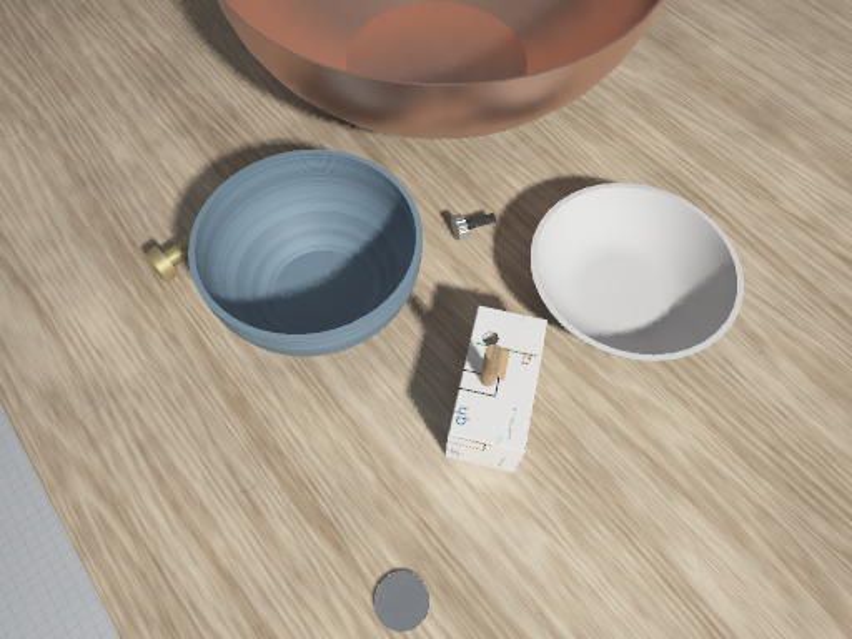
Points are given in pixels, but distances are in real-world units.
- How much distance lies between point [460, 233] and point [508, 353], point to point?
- roughly 90 millimeters
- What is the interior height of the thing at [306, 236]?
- roughly 48 millimeters
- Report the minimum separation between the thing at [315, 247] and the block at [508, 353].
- roughly 32 millimeters
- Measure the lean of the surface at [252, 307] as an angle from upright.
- roughly 46 deg
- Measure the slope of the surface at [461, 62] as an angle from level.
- roughly 0 deg
